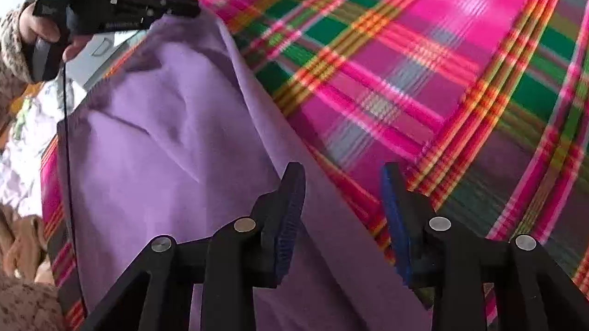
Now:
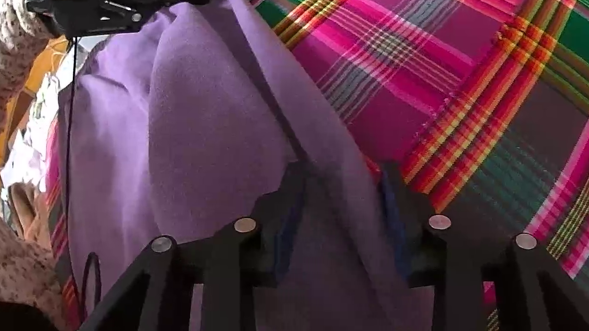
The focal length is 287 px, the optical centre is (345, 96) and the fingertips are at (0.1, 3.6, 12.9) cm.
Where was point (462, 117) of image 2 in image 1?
[435, 161]
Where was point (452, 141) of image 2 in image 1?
[429, 178]
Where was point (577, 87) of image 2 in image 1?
[524, 134]
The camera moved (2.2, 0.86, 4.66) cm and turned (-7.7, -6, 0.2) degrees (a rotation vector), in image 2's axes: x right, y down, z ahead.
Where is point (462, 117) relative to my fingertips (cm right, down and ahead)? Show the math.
Match in image 1: (435, 161)
Lens distortion: small
Corrected for the turn = (435, 161) rotated by (7.7, 6, -0.2) degrees = (467, 123)
Shift in y = 123 - 117 = 6 px, too small to triangulate
Estimated depth ≈ 13.0 cm
Right of the camera ≈ 5.6 cm
Down from the camera ≈ 1.0 cm
Offset = (right, down, depth) - fingertips = (5.6, 1.0, 13.0) - (0.1, 3.6, 12.9) = (5.5, -2.6, 0.1) cm
Between the fingers? no
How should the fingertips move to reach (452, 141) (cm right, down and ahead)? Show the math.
Match in image 1: (429, 178)
Lens distortion: small
Corrected for the turn = (429, 178) rotated by (7.7, 6, -0.2) degrees = (460, 139)
Shift in x = 460 - 452 = 8 px, too small to triangulate
Estimated depth ≈ 12.6 cm
Right of the camera ≈ 5.0 cm
Down from the camera ≈ 2.1 cm
Offset = (right, down, depth) - fingertips = (5.0, 2.1, 12.6) - (0.1, 3.6, 12.9) = (4.9, -1.5, -0.3) cm
Between the fingers? maybe
